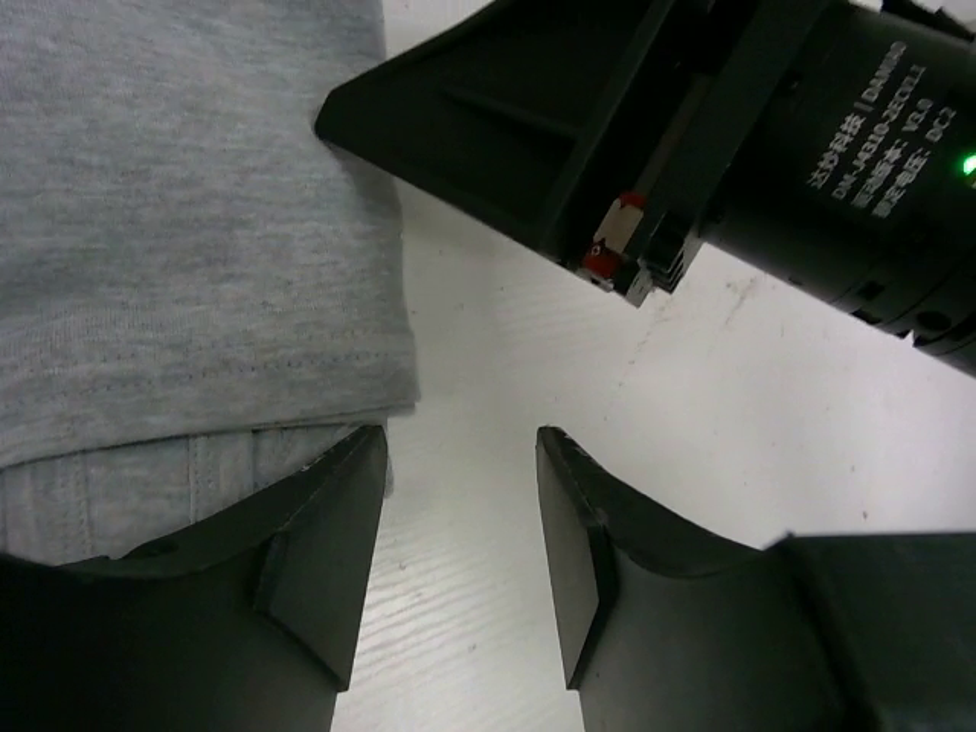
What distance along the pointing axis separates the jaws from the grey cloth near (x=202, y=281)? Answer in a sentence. The approach-axis offset between the TCP and the grey cloth near (x=202, y=281) is 3.2 centimeters.
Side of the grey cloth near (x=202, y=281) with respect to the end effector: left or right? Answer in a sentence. To center on the grey cloth near (x=202, y=281), the arm must translate left.
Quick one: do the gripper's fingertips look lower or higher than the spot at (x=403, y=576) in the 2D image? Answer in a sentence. In the 2D image, the gripper's fingertips appear higher than the spot at (x=403, y=576).
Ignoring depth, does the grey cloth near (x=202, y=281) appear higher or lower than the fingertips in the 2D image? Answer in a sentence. In the 2D image, the grey cloth near (x=202, y=281) appears higher than the fingertips.
